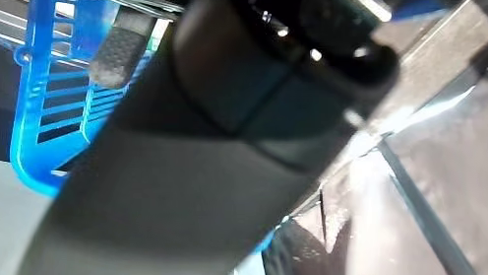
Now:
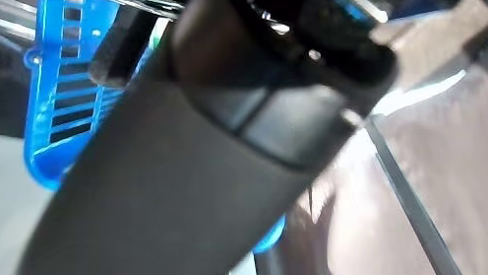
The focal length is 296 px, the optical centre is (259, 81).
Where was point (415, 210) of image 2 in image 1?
[437, 232]
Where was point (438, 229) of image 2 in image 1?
[463, 251]
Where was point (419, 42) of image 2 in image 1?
[427, 58]
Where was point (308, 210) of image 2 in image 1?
[322, 239]
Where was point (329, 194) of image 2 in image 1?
[343, 222]
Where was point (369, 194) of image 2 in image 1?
[386, 219]
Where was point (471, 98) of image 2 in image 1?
[483, 112]
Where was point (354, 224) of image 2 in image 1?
[372, 252]
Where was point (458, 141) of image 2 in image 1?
[475, 157]
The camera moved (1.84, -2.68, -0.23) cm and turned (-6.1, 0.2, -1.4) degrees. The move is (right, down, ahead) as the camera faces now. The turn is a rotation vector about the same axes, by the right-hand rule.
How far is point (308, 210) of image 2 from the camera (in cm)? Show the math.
In image 1: (322, 239)
Lens distortion: small
Corrected for the turn = (322, 239) rotated by (6.1, -0.2, 1.4) degrees = (315, 202)
Parallax in y = 202 - 210 = -8 px, too small to triangulate
Depth by eye ~ 90.5 cm
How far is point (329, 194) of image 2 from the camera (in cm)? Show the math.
In image 1: (343, 222)
Lens distortion: small
Corrected for the turn = (343, 222) rotated by (6.1, -0.2, 1.4) degrees = (335, 187)
Parallax in y = 187 - 194 = -7 px, too small to triangulate
Depth by eye ~ 83.5 cm
